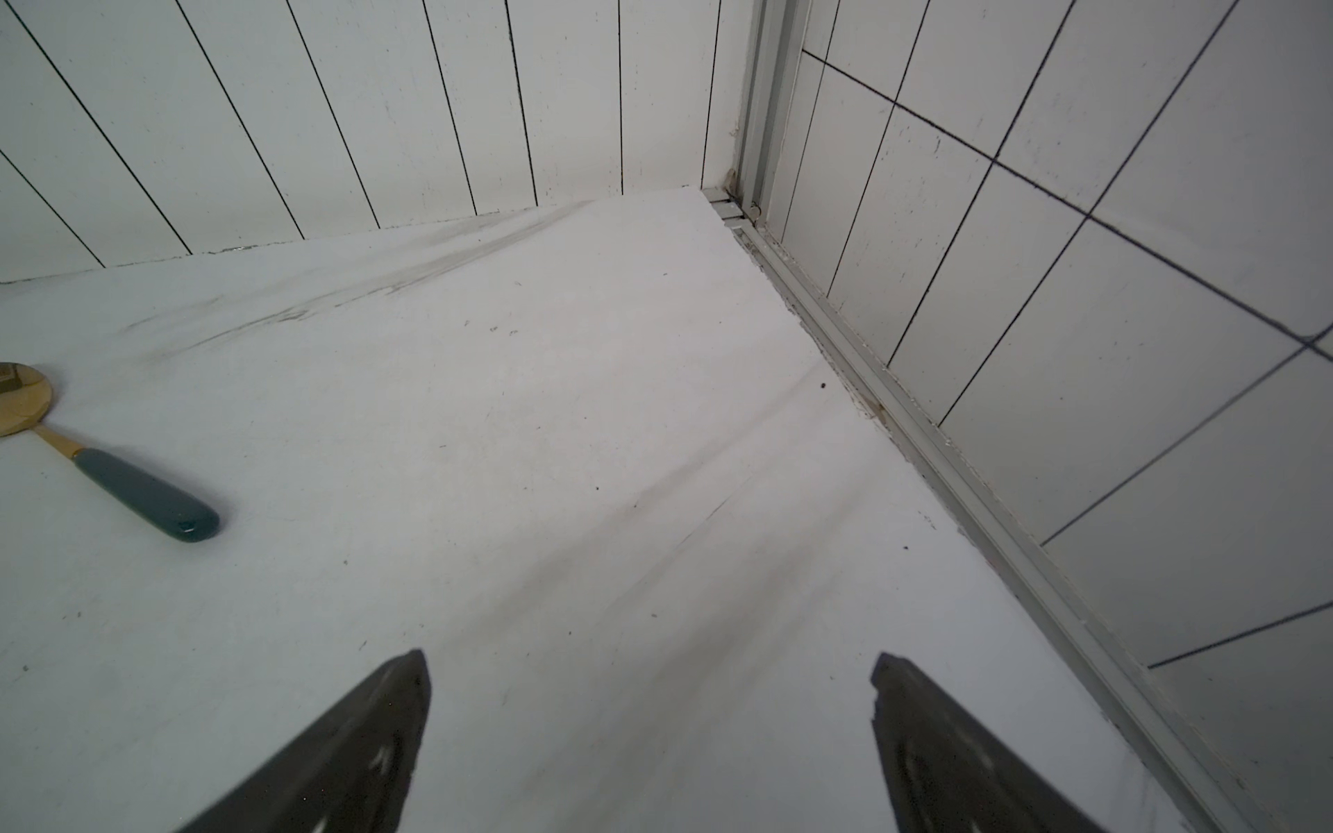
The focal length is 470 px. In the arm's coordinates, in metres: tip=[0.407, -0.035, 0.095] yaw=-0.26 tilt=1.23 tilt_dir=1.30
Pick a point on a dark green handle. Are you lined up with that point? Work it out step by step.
Dark green handle: pixel (169, 507)
Going straight down, the gripper lands at: (651, 763)
Error right in the picture ≈ -0.204 m
Error up in the picture ≈ 0.079 m
Picture right, in the arm's axes = (cos(yaw), sin(yaw)) = (cos(-0.26), sin(-0.26)) = (0.966, -0.257)
Picture up, in the arm's axes = (-sin(yaw), cos(yaw)) = (0.257, 0.966)
Move = error right × picture right + error up × picture up = -0.204 × (0.966, -0.257) + 0.079 × (0.257, 0.966) = (-0.177, 0.129) m
New position = tip + move = (0.407, -0.035) + (-0.177, 0.129) = (0.230, 0.094) m
Length of the move = √((-0.177)² + 0.129²) = 0.219 m
Lined up (within 0.02 m)? 0.219 ≥ 0.02, so no
